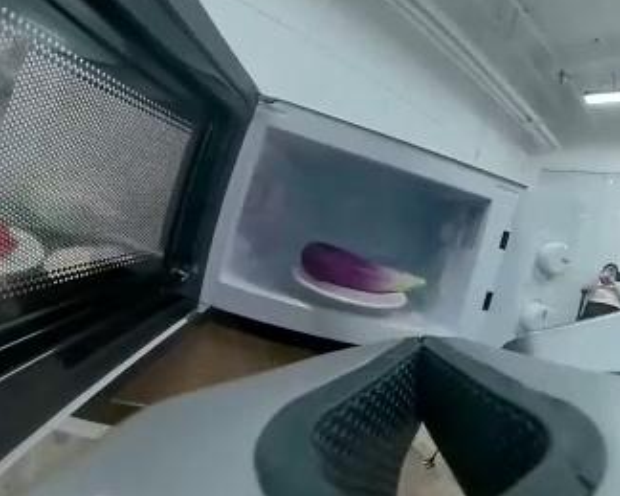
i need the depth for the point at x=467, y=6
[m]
1.968m

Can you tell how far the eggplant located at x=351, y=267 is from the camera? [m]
0.371m

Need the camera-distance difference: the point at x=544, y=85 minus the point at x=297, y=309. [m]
2.090m

